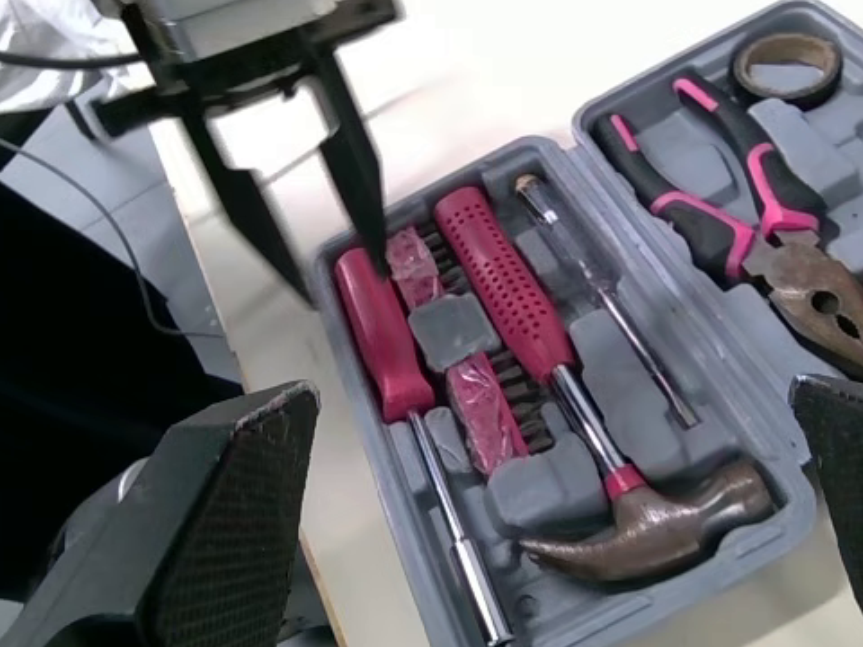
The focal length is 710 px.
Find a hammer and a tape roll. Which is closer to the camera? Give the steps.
Hammer: at (655, 516), depth ≈ 21.0 cm
Tape roll: at (747, 74), depth ≈ 29.8 cm
Depths: 21.0 < 29.8
Closer: hammer
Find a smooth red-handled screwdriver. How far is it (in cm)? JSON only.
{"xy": [374, 345], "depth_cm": 27.0}
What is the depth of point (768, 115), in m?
0.28
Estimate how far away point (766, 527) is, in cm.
19.9
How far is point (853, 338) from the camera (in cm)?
21.8
